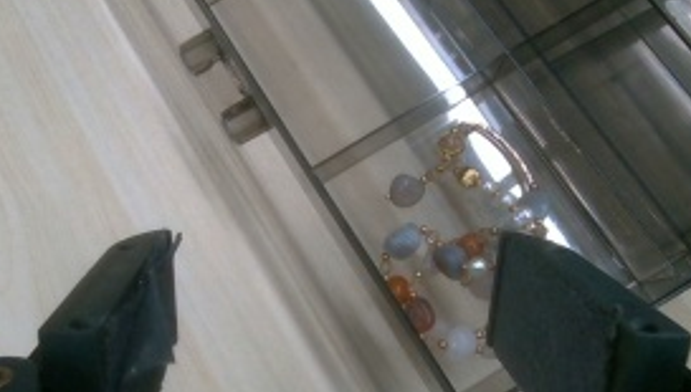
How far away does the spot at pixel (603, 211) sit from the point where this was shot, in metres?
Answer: 0.207 metres.
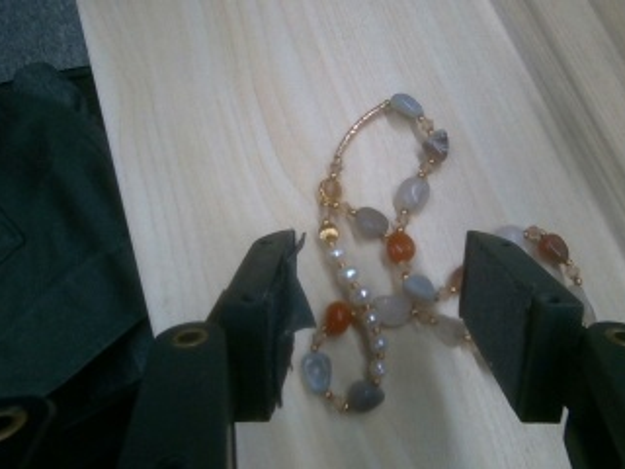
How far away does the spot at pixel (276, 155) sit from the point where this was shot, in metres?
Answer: 0.135 metres.
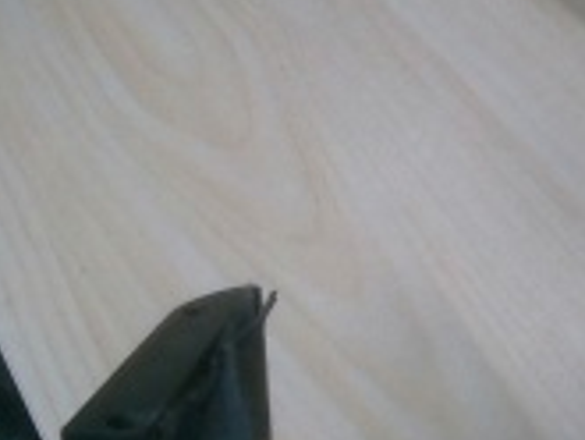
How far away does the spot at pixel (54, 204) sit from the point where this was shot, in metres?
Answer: 0.178 metres.
